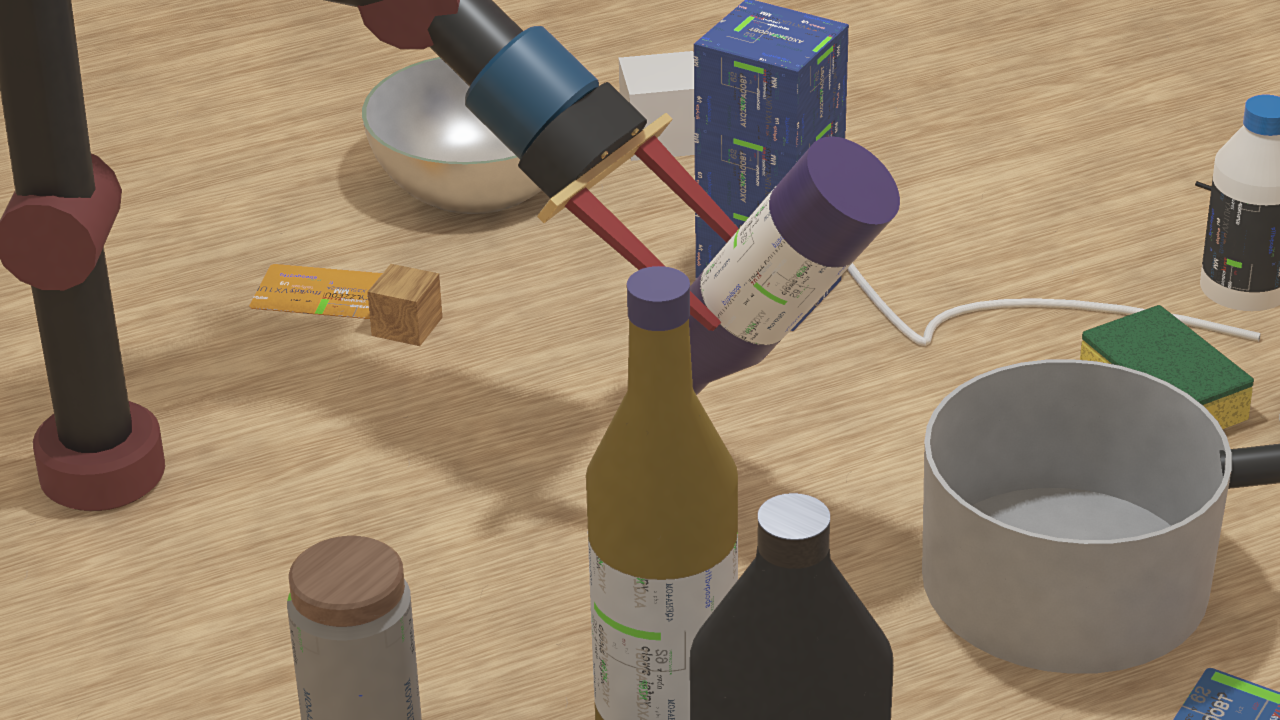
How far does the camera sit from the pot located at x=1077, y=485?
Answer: 5.3 ft
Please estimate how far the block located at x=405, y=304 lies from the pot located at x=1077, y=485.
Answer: 1.5 ft
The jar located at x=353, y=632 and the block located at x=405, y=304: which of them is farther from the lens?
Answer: the block
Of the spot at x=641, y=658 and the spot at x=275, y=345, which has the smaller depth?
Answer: the spot at x=641, y=658
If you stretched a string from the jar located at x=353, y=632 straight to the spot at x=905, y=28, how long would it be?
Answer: 3.0 ft
